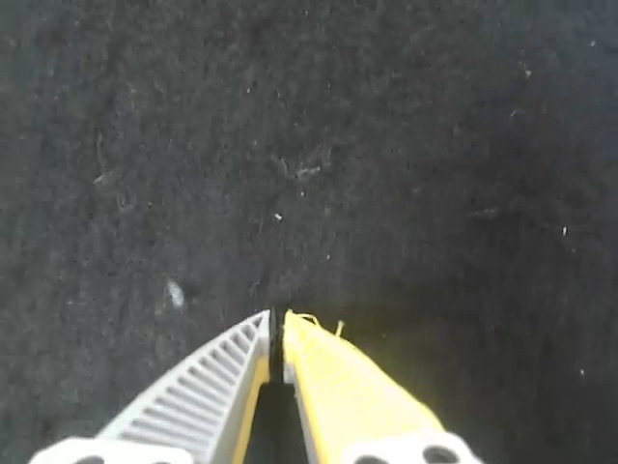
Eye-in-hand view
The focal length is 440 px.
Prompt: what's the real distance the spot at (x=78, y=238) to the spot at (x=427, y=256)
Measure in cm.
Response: 11.0 cm

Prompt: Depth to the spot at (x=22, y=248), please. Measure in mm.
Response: 133 mm

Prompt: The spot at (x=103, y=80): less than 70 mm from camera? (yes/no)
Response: No

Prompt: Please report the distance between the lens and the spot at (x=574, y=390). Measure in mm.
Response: 141 mm

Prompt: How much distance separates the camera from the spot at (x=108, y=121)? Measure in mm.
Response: 140 mm

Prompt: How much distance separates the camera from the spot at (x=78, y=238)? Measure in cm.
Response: 13.5 cm

